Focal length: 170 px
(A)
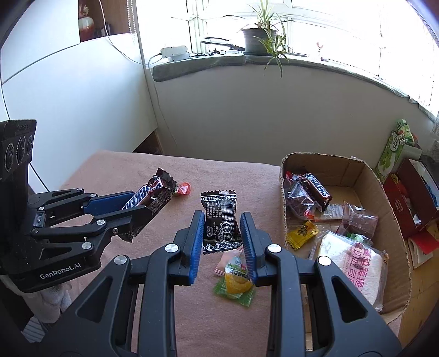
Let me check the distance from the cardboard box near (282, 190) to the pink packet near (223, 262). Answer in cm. 11.7
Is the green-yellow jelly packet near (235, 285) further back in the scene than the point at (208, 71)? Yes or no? no
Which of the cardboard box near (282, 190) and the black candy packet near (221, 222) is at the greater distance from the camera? cardboard box
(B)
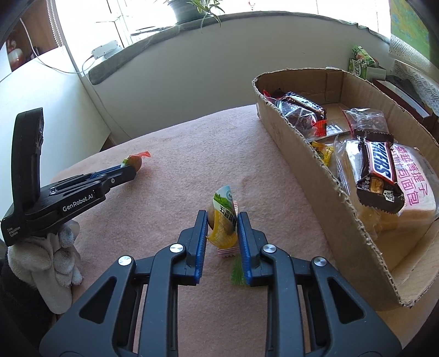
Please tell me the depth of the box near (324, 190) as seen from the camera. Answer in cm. 9.0
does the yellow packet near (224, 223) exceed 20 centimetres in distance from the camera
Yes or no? no
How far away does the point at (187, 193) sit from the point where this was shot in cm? 17.6
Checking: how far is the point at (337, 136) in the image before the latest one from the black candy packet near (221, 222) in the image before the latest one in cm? 73.3
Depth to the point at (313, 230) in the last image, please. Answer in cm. 11.8
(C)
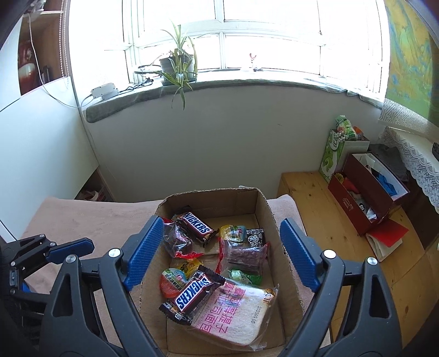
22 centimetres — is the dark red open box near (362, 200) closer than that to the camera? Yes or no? no
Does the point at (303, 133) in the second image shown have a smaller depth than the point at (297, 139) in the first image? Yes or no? yes
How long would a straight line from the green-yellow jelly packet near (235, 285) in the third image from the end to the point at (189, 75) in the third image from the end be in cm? 70.9
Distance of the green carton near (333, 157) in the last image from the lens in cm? 65.0
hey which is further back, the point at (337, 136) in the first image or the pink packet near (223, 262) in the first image point at (337, 136) in the first image
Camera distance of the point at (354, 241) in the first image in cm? 14.5
